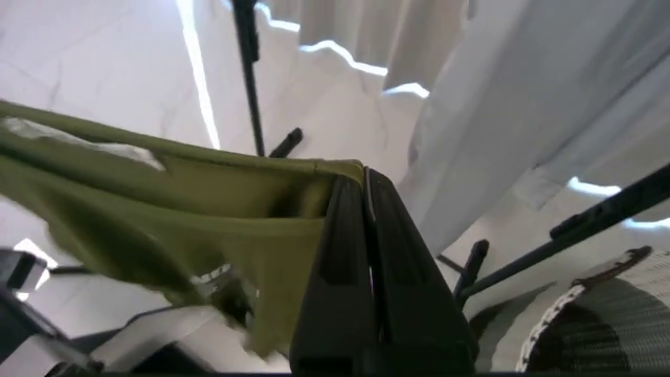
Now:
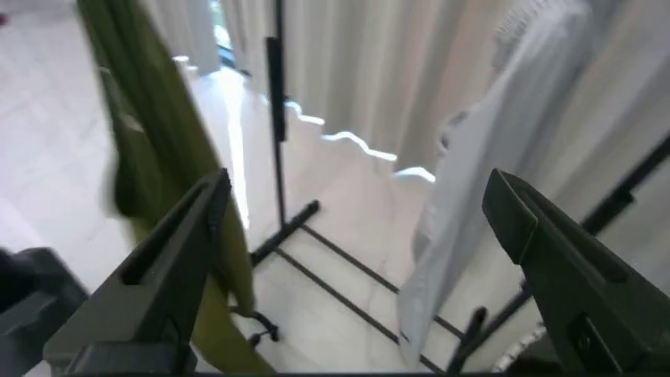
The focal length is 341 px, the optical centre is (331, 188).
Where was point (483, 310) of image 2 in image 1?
[485, 243]
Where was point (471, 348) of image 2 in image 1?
[476, 289]
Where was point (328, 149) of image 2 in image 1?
[306, 63]
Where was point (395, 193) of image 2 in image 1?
[386, 115]
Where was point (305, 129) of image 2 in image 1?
[277, 38]
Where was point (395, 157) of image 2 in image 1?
[386, 72]
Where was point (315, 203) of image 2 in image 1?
[297, 132]
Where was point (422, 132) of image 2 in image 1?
[420, 40]
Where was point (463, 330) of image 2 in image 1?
[463, 265]
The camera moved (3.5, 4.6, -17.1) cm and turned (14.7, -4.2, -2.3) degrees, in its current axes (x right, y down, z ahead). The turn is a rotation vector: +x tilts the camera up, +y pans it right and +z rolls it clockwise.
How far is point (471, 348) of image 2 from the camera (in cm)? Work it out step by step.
Same point in image 1: (476, 289)
Lens distortion: small
Without the rotation = (476, 289) rotated by (-14.7, 4.2, 2.3) degrees = (521, 408)
Parallax in y = 408 - 348 = 60 px
Pixels from centre = 408 - 188 = 220 px
Depth = (focal length · move down - pixels from centre · move ahead) / parallax = (341 · 4.6 - 220 · (-17.1)) / 60 = (1568.6 - (-3762)) / 60 = 5330.6 / 60 = 88.8 cm
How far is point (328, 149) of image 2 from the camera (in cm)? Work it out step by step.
Same point in image 1: (306, 63)
Lens distortion: small
Without the rotation = (306, 63) rotated by (-14.7, 4.2, 2.3) degrees = (335, 155)
Parallax in x = 335 - 328 = 7 px, too small to triangulate
Depth ≈ 164.5 cm
